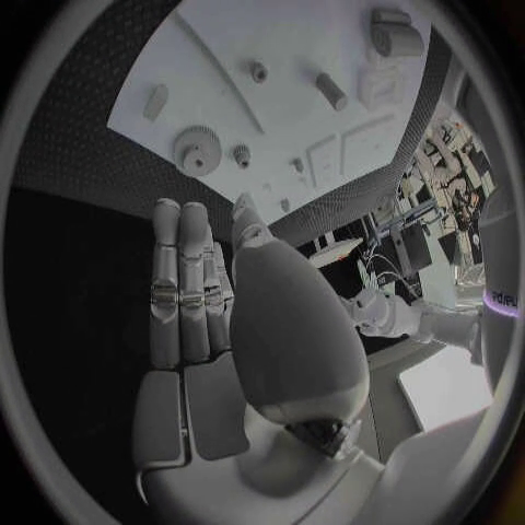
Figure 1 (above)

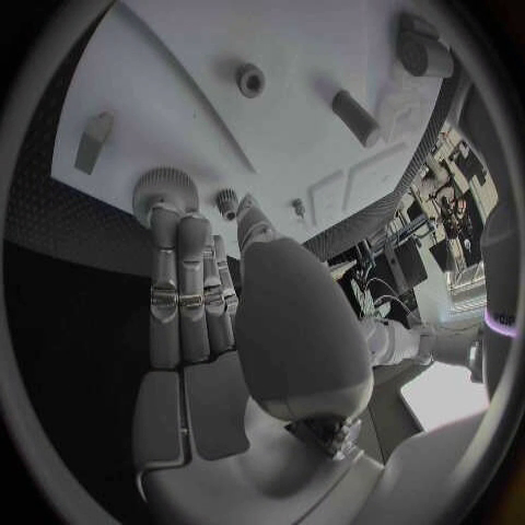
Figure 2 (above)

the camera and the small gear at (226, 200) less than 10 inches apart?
Yes.
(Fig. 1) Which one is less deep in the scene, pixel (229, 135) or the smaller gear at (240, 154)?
Pixel (229, 135).
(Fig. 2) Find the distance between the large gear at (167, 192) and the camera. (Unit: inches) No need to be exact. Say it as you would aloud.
Four inches.
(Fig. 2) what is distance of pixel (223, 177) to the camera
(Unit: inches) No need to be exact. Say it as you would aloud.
Five inches.
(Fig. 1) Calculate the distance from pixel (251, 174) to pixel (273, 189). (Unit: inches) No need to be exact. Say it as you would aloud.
Three inches.
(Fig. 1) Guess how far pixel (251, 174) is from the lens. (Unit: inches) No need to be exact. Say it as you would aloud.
Nine inches.
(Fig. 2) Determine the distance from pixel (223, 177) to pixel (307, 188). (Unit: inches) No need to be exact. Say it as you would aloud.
Four inches.
